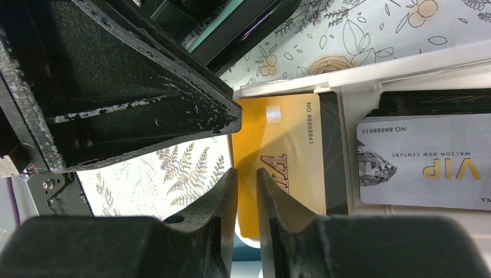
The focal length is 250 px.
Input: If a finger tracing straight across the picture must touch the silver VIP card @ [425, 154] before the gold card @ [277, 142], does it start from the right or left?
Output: right
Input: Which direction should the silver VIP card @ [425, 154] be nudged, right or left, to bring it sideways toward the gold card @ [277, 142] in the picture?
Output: left
